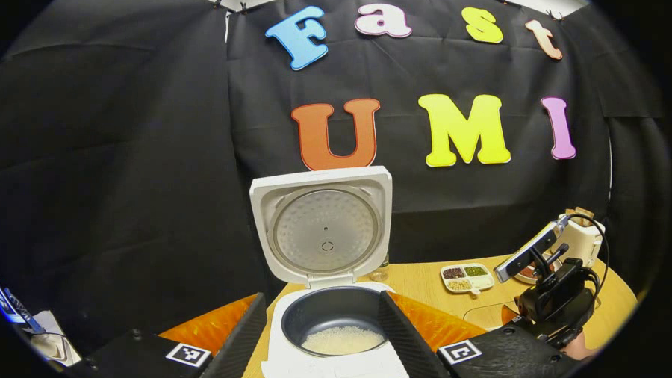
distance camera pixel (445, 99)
0.742 m.

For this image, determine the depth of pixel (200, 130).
0.720 m.

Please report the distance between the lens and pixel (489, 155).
0.726 m.

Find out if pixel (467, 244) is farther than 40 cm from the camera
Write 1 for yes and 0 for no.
1

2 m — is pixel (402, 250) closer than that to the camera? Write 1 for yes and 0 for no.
1

